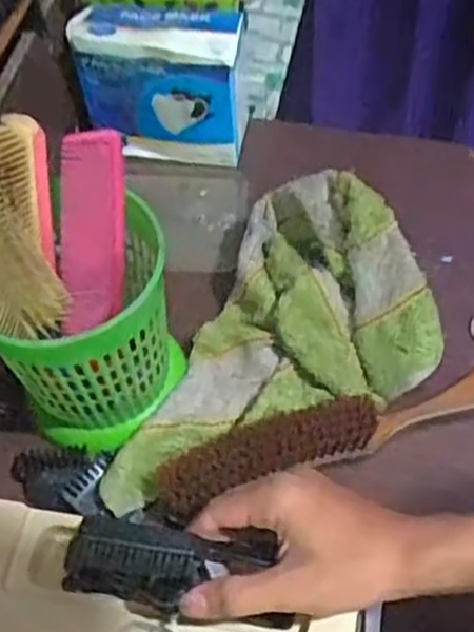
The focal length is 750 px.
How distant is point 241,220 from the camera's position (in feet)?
2.098

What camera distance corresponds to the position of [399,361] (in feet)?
1.702

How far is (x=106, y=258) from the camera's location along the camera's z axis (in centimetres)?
48.2

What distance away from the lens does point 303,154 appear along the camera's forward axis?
73.5 cm

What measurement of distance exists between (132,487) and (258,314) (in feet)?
0.516

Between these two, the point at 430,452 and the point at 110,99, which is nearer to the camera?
the point at 430,452

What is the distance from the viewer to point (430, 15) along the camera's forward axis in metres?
0.876

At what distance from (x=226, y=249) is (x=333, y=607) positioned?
33.3cm

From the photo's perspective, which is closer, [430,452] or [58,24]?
[430,452]

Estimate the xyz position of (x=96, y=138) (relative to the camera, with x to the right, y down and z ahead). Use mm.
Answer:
(-79, -100, 441)

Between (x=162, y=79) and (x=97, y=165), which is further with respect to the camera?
(x=162, y=79)

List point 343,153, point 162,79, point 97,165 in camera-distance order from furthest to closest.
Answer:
point 343,153 → point 162,79 → point 97,165

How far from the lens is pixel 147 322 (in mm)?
460

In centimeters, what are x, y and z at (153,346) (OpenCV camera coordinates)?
(-5.3, 1.9, 48.0)

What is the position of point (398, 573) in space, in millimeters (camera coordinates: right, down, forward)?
(80, 128, 363)

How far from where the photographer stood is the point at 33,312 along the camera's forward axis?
0.436m

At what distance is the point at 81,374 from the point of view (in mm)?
448

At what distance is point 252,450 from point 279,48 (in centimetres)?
52.6

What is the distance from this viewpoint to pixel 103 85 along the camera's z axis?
2.095ft

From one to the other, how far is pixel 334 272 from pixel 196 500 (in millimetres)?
195

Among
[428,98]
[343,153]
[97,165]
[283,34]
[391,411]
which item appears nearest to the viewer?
[97,165]

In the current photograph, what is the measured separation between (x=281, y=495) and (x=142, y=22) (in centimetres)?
41.5
